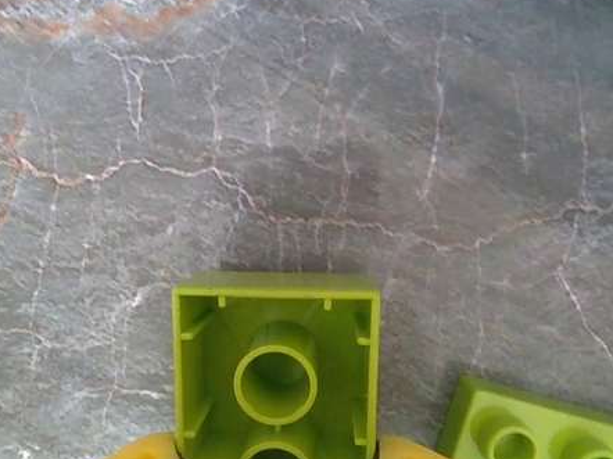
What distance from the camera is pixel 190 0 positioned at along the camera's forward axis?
102mm

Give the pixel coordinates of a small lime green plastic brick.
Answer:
(276, 351)

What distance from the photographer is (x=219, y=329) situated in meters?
0.094

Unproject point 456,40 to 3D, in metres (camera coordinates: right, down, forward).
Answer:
(0.028, -0.035, 0.103)

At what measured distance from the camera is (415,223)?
105 mm

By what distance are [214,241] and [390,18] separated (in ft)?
0.174

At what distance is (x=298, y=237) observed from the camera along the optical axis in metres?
0.105

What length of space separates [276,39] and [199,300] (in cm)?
5.0

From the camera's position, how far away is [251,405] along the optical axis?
0.274ft

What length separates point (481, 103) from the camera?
0.104 m

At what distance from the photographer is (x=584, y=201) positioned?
10.5 centimetres

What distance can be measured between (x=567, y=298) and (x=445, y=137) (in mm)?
39

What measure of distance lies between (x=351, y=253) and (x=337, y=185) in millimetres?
13

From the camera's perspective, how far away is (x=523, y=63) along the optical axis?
4.08 inches

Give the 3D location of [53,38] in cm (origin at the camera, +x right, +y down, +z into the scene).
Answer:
(-4.8, -3.6, 10.2)
